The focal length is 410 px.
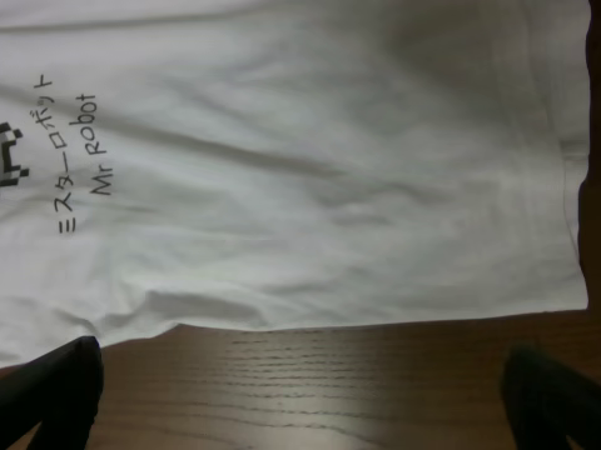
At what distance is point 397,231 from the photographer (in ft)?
0.787

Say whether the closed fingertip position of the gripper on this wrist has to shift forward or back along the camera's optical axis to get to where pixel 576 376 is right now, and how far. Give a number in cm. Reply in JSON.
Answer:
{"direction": "back", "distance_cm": 1.9}

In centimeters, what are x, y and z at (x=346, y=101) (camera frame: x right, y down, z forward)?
(2.7, -7.3, 24.0)

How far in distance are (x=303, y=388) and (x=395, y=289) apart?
86 millimetres

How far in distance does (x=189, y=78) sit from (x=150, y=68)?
0.027m

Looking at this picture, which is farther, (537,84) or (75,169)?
(75,169)

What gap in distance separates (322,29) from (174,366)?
234 millimetres

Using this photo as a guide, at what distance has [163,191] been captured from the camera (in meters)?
0.262

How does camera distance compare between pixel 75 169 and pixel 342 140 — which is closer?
pixel 342 140

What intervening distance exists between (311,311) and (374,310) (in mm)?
39

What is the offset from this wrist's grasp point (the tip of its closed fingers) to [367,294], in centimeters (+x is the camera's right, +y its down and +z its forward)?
(4.0, 0.7, 15.1)

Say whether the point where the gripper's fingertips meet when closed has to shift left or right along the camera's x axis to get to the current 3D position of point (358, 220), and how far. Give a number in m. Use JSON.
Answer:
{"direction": "right", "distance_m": 0.035}

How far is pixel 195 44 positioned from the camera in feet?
0.829

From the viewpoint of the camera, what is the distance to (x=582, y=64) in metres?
0.217

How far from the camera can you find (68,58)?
0.878 ft

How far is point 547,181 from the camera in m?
0.224

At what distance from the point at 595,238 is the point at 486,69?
0.366ft

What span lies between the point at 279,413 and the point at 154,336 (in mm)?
97

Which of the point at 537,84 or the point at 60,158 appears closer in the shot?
the point at 537,84

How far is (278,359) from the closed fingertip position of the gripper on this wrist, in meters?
0.171

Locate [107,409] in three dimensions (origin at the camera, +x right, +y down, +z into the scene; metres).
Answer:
(-0.134, 0.128, 0.282)

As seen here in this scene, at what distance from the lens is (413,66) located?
0.232 meters

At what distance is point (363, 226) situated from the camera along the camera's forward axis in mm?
243

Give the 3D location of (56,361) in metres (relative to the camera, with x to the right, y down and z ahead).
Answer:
(-0.048, 0.027, 0.079)

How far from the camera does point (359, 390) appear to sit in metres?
0.251
